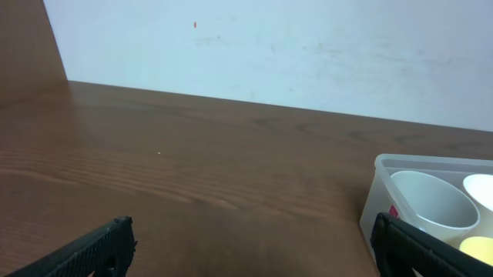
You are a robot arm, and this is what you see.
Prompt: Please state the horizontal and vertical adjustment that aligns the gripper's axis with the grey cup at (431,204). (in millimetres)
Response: 196 right, 106 down

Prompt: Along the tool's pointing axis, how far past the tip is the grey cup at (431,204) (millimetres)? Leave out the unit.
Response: 136

